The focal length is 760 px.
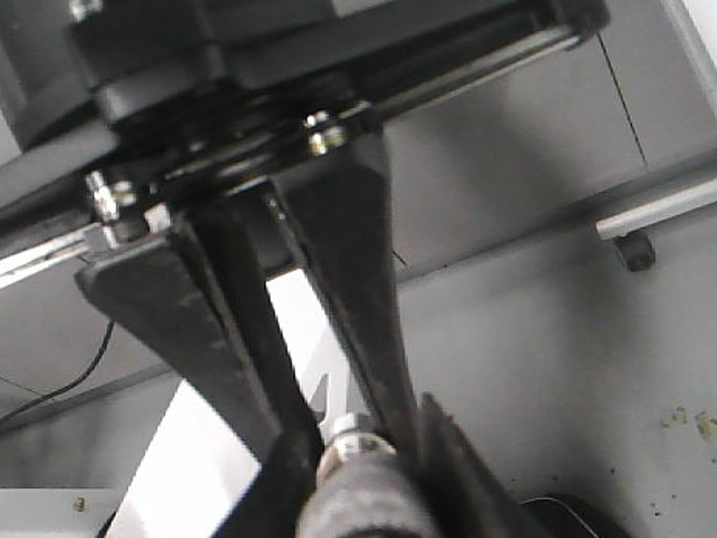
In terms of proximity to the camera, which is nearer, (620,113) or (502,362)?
(620,113)

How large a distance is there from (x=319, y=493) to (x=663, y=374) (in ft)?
3.505

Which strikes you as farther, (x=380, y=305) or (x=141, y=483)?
(x=141, y=483)

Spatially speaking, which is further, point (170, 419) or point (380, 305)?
point (170, 419)

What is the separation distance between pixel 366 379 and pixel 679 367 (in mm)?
1009

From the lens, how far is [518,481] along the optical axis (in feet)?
3.590

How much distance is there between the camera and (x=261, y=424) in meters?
0.160

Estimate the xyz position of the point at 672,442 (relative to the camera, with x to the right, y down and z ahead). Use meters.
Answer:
(0.418, 0.231, 1.015)

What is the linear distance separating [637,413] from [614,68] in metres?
0.469

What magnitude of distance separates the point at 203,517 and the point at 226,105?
1.496 feet

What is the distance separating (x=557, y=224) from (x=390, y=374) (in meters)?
1.085

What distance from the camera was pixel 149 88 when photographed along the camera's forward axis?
0.122 meters

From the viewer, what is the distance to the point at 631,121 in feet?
3.244

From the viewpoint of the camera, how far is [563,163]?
1.054 meters

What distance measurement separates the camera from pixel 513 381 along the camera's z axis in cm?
117.1

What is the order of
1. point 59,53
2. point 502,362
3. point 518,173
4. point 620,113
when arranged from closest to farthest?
point 59,53, point 620,113, point 518,173, point 502,362

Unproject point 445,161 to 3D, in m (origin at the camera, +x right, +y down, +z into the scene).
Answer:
(0.119, -0.147, 1.042)

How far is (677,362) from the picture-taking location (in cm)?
106.1

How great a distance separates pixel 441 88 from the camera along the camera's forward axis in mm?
162

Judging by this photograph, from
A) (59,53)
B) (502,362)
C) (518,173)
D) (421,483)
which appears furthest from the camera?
(502,362)

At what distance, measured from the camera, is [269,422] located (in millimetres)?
159

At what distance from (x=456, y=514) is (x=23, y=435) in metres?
1.831

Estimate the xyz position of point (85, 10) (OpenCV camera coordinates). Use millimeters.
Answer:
(-44, -42, 124)
